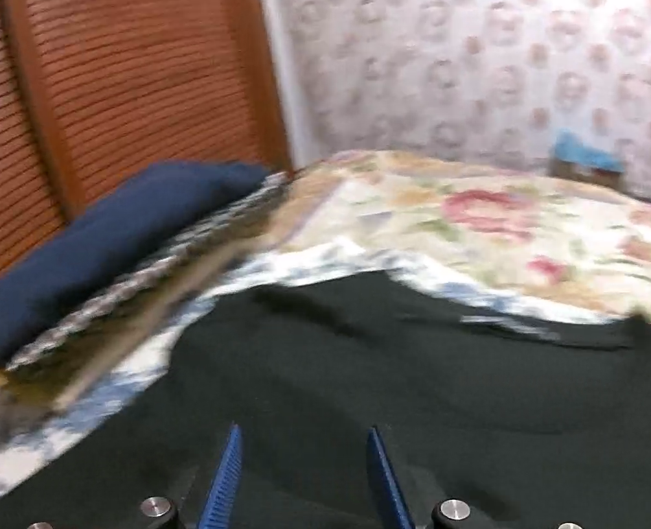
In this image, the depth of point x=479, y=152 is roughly 185.5 cm.
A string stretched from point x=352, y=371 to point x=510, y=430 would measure 9.6 cm.
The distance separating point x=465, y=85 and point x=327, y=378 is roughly 189.2 cm.
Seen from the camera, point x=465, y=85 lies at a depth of 171.5 cm.
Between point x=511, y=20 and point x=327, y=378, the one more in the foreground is point x=327, y=378.
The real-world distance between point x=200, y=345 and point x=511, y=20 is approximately 193.1 cm.
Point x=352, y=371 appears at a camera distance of 22.3 cm.
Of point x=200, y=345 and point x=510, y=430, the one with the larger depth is point x=200, y=345.
